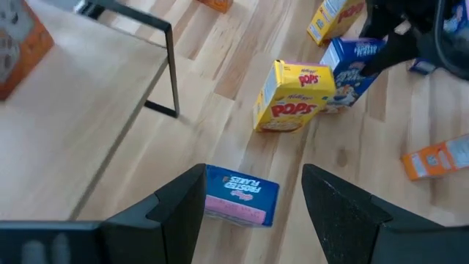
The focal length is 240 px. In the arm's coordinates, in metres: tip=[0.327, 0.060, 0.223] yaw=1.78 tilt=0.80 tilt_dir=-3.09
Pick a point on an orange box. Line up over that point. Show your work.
Orange box: at (442, 158)
Going straight down, the gripper lands at: (228, 207)
Offset right in the picture: about 0.313 m
Offset up in the picture: about 0.080 m
Picture right, in the arm's axes = (cos(yaw), sin(yaw)) = (cos(1.78), sin(1.78)) = (-0.208, 0.978)
Picture up, in the arm's axes = (-sin(yaw), cos(yaw)) = (-0.978, -0.208)
Move = offset right * picture right + offset up * picture up = 0.313 * (-0.208, 0.978) + 0.080 * (-0.978, -0.208) = (-0.143, 0.289) m
Target = tip + move = (0.327, 0.060) + (-0.143, 0.289) = (0.184, 0.349) m
Length of the move = sqrt((-0.143)^2 + 0.289^2) = 0.322 m
Lined up to begin with (within 0.02 m)? 0.322 >= 0.02, so no
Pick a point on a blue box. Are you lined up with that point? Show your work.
Blue box: at (242, 194)
Going straight down, the gripper lands at: (228, 207)
Offset right in the picture: about 0.012 m
Offset up in the picture: about 0.011 m
Picture right, in the arm's axes = (cos(yaw), sin(yaw)) = (cos(1.78), sin(1.78)) = (-0.208, 0.978)
Picture up, in the arm's axes = (-sin(yaw), cos(yaw)) = (-0.978, -0.208)
Move = offset right * picture right + offset up * picture up = 0.012 * (-0.208, 0.978) + 0.011 * (-0.978, -0.208) = (-0.013, 0.009) m
Target = tip + move = (0.327, 0.060) + (-0.013, 0.009) = (0.314, 0.069) m
Length of the move = sqrt((-0.013)^2 + 0.009^2) = 0.016 m
Lined up (within 0.02 m)? 0.016 < 0.02, so yes
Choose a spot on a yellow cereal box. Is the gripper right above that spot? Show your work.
Yellow cereal box: at (298, 89)
Going straight down, the gripper lands at: (228, 207)
Offset right in the picture: about 0.079 m
Offset up in the picture: about 0.133 m
Picture right, in the arm's axes = (cos(yaw), sin(yaw)) = (cos(1.78), sin(1.78)) = (-0.208, 0.978)
Picture up, in the arm's axes = (-sin(yaw), cos(yaw)) = (-0.978, -0.208)
Move = offset right * picture right + offset up * picture up = 0.079 * (-0.208, 0.978) + 0.133 * (-0.978, -0.208) = (-0.147, 0.050) m
Target = tip + move = (0.327, 0.060) + (-0.147, 0.050) = (0.180, 0.110) m
Length of the move = sqrt((-0.147)^2 + 0.050^2) = 0.155 m
Lined up (within 0.02 m)? 0.155 >= 0.02, so no
